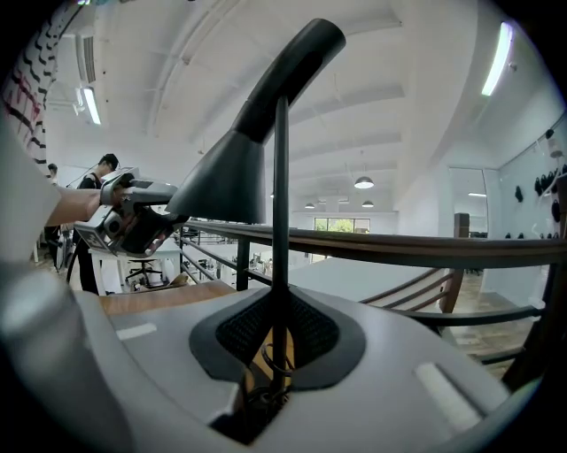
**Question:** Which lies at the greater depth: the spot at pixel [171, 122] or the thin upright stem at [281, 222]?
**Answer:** The spot at pixel [171, 122].

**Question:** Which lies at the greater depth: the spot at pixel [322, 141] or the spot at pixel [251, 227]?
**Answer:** The spot at pixel [322, 141].

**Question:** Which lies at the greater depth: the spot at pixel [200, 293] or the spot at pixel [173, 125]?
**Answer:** The spot at pixel [173, 125].

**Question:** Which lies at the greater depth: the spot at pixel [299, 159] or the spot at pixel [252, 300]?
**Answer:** The spot at pixel [299, 159].

